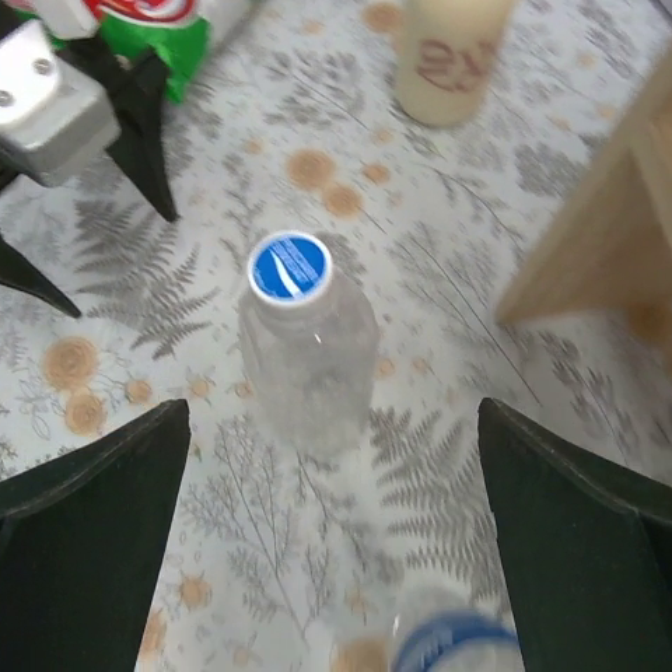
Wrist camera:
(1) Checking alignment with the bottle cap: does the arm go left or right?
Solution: Left.
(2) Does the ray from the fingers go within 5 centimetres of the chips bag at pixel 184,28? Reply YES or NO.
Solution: NO.
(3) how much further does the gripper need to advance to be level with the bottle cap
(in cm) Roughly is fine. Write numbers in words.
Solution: Five centimetres.
